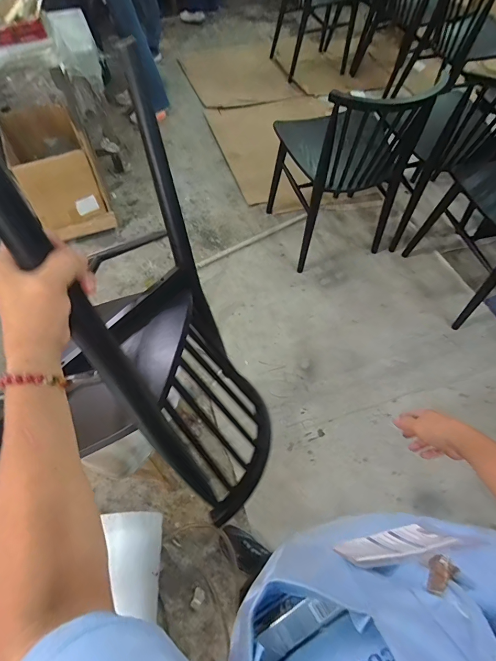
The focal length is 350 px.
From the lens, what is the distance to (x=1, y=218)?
261 mm

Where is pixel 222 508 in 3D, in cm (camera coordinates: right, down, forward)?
(-5.6, 36.7, 73.5)

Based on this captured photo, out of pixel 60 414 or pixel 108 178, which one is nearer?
pixel 60 414

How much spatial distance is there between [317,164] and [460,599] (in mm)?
1433

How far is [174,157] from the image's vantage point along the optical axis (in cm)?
209.4

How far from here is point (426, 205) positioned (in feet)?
6.742

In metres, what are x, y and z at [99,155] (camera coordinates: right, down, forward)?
(-0.846, -0.999, 1.906)

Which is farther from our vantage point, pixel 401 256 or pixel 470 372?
pixel 401 256

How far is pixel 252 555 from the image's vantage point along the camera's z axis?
1108mm

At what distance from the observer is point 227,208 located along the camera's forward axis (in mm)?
1972

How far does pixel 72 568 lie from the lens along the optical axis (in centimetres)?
25.1

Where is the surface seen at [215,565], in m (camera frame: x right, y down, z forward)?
(-0.108, 0.748, 1.141)

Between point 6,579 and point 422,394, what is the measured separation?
4.943ft

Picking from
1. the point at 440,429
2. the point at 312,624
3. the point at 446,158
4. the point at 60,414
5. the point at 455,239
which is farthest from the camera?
the point at 455,239

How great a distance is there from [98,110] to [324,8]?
1582 millimetres

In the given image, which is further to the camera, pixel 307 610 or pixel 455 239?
pixel 455 239

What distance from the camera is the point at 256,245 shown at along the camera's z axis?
1794 mm

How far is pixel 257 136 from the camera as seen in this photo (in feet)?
6.242

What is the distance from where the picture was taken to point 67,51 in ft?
3.804

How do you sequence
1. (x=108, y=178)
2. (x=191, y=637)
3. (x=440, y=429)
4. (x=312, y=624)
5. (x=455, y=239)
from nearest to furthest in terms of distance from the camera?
1. (x=312, y=624)
2. (x=440, y=429)
3. (x=191, y=637)
4. (x=455, y=239)
5. (x=108, y=178)

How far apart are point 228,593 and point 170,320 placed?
36.80 inches

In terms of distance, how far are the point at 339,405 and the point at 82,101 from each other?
1875 mm

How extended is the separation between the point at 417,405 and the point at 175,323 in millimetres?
1150
